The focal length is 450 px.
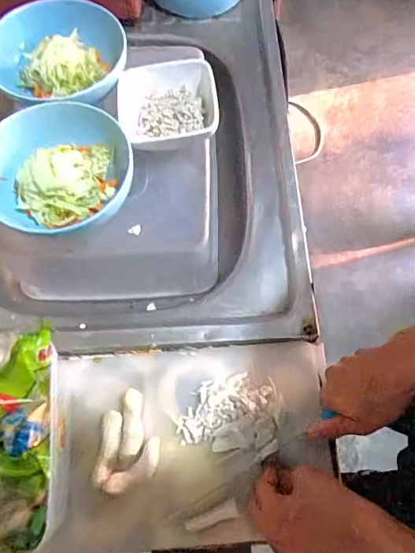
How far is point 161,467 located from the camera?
1.526 feet

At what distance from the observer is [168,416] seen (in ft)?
1.60

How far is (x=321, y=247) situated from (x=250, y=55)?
87.1 centimetres

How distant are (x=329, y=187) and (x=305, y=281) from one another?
41.99 inches

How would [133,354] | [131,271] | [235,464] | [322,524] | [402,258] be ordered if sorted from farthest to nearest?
[402,258], [131,271], [133,354], [235,464], [322,524]

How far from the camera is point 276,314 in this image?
524 millimetres

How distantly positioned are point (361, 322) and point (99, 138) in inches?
40.27

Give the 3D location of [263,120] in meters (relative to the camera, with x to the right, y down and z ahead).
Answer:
(0.078, -0.218, 0.616)

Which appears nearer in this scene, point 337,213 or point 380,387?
point 380,387

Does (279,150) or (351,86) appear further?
(351,86)

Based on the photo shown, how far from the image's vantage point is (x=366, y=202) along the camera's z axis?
1.49 m

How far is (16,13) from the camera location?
1.740 feet

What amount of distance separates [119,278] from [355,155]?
1240 mm

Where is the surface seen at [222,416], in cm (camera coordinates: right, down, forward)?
(1.7, 15.2, 48.4)

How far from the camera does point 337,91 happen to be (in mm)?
1626

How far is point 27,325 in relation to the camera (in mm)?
534

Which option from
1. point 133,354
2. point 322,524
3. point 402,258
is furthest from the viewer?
point 402,258

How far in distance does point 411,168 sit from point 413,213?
0.18 meters

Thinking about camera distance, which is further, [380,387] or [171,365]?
[171,365]

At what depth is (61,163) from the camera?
49.1cm

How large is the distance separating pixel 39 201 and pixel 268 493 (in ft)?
1.28

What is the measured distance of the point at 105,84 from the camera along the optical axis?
1.780 ft

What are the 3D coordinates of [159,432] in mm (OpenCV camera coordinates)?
(-51, 167, 480)
